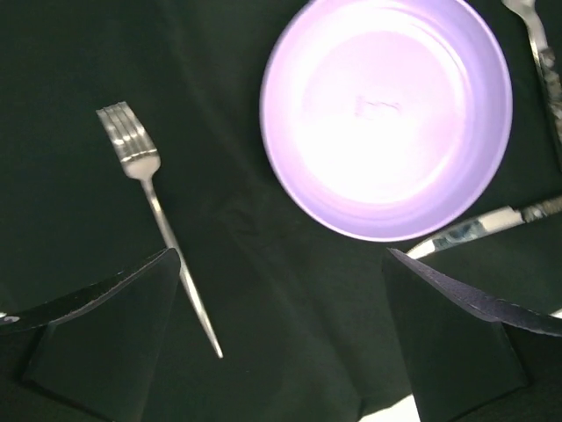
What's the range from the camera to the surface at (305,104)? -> 10.8 inches
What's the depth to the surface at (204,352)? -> 11.9 inches
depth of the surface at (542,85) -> 11.6 inches
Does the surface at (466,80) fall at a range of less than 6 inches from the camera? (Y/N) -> N
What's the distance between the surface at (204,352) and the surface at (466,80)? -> 12.7 inches
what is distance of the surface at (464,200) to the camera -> 11.1 inches
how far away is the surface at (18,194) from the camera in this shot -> 10.5 inches
